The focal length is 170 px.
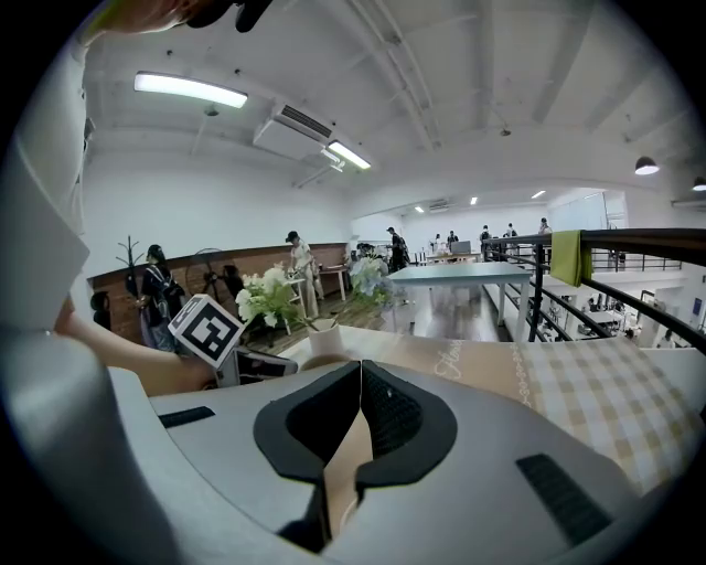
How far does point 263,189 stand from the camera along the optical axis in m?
2.619

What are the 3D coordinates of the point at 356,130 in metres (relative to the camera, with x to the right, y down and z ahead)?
(-0.012, -2.775, 2.439)

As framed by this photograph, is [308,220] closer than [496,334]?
No

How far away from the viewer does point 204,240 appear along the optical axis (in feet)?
6.350

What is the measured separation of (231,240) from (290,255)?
115.0 centimetres

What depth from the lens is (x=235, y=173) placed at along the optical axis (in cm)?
216.8

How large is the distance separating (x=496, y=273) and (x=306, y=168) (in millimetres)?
3783

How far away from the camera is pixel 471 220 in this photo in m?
3.871

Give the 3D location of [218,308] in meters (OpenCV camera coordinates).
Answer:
(-0.172, 0.034, 0.170)

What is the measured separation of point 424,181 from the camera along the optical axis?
123.75 inches

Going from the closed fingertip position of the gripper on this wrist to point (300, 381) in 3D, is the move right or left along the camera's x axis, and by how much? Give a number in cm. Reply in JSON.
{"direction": "left", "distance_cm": 2.2}

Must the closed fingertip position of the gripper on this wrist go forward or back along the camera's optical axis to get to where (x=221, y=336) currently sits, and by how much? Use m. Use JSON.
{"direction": "forward", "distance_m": 0.054}

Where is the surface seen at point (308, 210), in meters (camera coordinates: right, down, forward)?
(-1.098, -1.592, 3.465)

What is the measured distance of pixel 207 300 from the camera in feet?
0.531

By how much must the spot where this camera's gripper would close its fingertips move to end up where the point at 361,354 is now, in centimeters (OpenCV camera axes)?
(1.8, 15.5, 34.2)

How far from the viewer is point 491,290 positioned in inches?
95.58

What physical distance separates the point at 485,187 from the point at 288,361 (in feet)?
13.158

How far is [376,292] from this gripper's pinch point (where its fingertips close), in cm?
26.8

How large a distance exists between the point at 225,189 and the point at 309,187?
1834 mm

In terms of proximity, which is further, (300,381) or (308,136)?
(308,136)

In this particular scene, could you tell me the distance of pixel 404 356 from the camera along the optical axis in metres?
0.411

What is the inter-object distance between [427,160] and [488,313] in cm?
324.3

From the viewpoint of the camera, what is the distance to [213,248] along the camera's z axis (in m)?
2.050

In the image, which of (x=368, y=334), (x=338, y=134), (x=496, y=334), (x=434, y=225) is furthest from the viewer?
(x=434, y=225)

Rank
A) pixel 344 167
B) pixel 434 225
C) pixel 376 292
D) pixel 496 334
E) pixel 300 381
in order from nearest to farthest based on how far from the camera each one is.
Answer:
pixel 300 381, pixel 376 292, pixel 496 334, pixel 344 167, pixel 434 225

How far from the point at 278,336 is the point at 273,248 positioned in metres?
1.595

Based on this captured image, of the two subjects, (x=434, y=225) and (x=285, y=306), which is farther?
(x=434, y=225)
